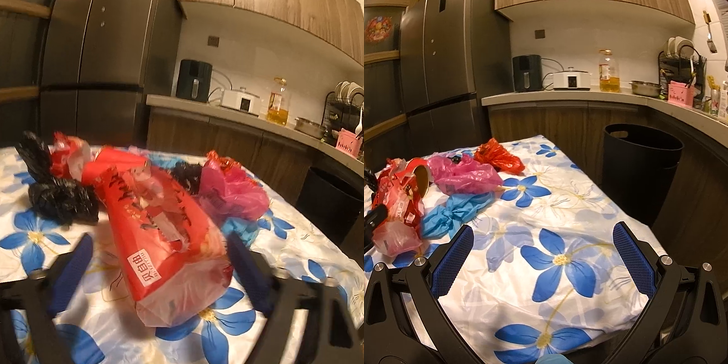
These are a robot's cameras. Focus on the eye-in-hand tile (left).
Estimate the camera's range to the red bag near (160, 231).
12.2 centimeters
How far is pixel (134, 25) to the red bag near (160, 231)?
98.4 centimeters
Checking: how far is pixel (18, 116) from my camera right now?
85.0 centimeters
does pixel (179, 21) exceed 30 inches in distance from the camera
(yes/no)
yes
